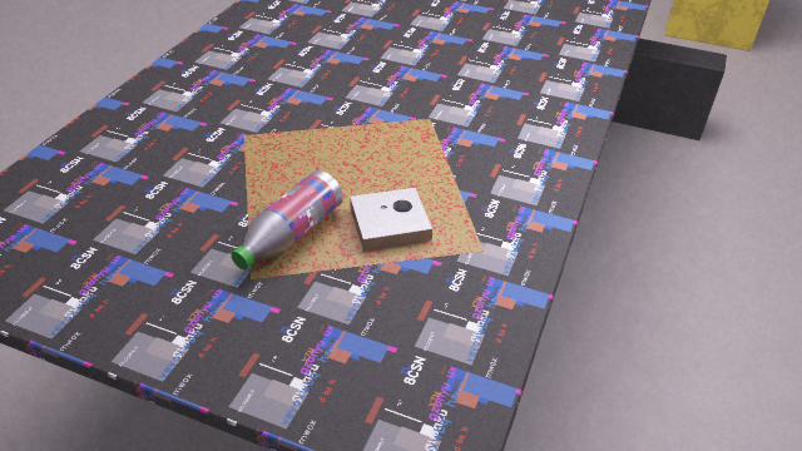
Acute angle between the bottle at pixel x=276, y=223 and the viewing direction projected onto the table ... 32°
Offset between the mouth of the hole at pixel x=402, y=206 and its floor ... 2.1cm
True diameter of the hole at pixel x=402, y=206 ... 3.0cm
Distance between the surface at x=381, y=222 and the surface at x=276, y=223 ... 15.6cm
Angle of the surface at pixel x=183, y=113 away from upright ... 90°
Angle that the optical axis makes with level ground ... 42°
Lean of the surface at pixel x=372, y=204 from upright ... 90°
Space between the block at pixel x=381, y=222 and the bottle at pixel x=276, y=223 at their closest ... 1.3cm
